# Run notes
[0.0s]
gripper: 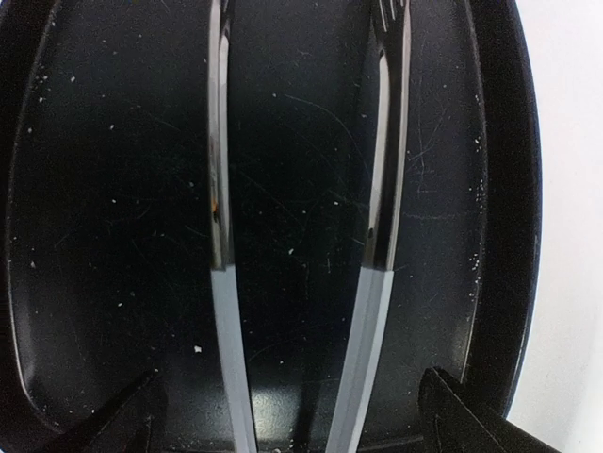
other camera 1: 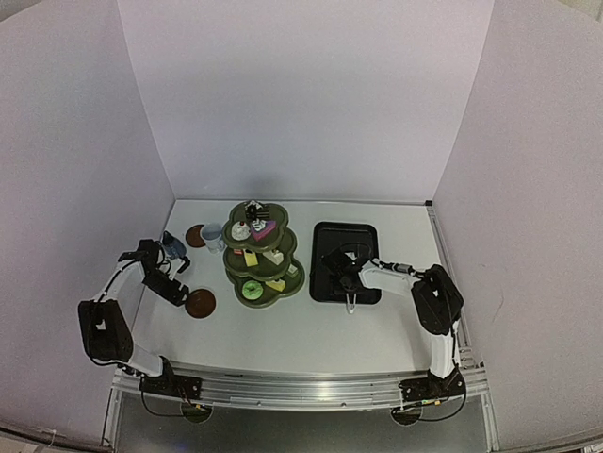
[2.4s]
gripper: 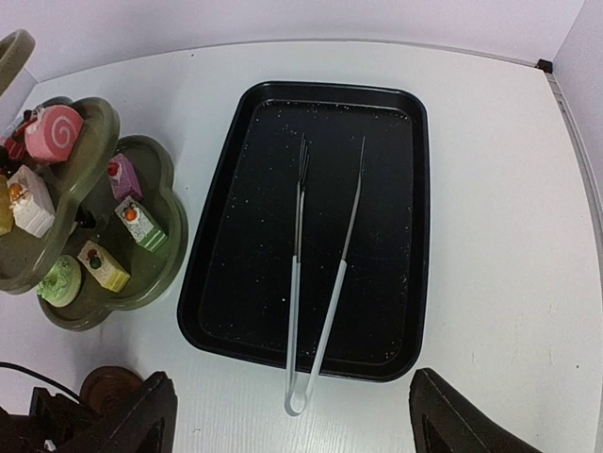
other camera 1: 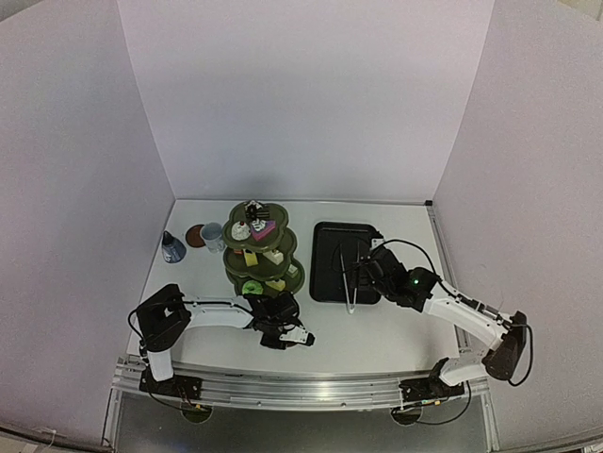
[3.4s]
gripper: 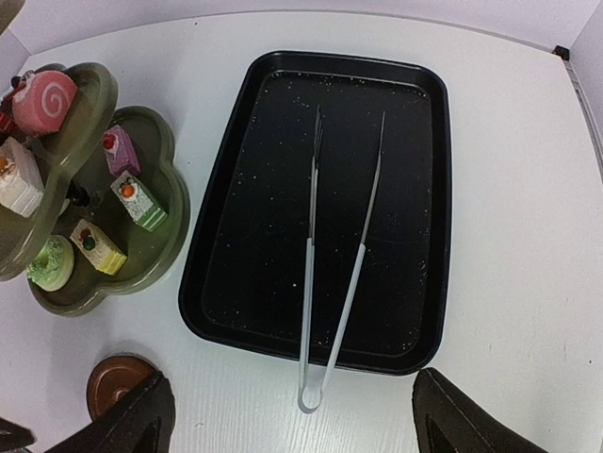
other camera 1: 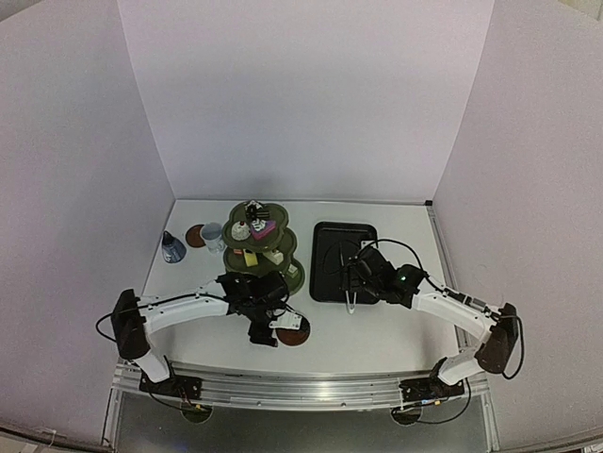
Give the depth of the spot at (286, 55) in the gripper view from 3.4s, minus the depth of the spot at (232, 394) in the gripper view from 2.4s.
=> 7.3 centimetres
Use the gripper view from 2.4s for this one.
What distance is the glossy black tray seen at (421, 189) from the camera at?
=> 33.0 centimetres
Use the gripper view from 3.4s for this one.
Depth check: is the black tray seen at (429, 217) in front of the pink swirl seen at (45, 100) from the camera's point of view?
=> no
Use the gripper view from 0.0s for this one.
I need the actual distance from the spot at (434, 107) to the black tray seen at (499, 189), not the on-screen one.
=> 4.8 centimetres
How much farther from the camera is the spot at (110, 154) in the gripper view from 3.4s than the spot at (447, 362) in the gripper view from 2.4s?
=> 5.0 centimetres
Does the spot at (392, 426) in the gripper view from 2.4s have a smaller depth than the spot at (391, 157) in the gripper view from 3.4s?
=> yes
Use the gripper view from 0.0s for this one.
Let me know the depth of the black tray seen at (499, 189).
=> 12.8 centimetres
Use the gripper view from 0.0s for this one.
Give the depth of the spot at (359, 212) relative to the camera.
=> 12.3 centimetres
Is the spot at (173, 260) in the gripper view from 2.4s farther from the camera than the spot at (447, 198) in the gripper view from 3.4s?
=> yes
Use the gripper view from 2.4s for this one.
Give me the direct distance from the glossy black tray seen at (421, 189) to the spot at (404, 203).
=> 2.7 centimetres
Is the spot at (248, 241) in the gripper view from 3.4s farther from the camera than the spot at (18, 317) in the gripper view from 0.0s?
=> yes
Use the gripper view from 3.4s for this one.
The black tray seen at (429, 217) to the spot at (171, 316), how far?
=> 28.1 centimetres
